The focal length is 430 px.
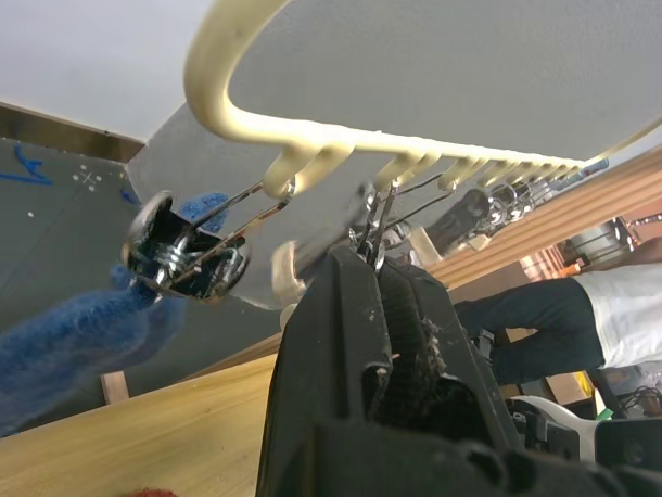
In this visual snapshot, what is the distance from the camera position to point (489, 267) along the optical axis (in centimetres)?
50.5

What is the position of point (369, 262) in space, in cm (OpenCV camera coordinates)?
(0.9, 0.3, 9.6)

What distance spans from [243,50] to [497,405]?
0.068 meters

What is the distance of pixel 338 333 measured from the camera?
0.066 metres

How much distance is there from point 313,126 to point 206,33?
2.7cm

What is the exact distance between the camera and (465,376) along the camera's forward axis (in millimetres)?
64

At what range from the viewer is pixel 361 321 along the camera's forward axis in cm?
6.8

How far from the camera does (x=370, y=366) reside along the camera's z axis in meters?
0.062

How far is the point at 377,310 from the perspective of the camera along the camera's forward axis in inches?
2.79

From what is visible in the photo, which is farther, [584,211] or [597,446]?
[584,211]

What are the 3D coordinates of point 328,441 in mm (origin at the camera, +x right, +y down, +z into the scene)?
(0, 22, 47)

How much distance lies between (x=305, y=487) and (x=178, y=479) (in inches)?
10.51

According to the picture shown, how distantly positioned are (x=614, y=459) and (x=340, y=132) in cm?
23.9

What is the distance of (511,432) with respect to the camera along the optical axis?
60 mm

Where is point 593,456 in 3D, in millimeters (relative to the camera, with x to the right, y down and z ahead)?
(141, 112, 224)

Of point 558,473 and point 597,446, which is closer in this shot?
point 558,473

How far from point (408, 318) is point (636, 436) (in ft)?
0.742

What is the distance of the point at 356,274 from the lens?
0.079 m

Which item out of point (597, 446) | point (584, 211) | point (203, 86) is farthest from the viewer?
point (584, 211)

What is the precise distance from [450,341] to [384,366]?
0.014 metres

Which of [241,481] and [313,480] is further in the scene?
[241,481]

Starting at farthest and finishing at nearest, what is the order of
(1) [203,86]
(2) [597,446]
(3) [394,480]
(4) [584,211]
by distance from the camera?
(4) [584,211] → (2) [597,446] → (1) [203,86] → (3) [394,480]

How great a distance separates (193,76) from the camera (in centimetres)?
6.8
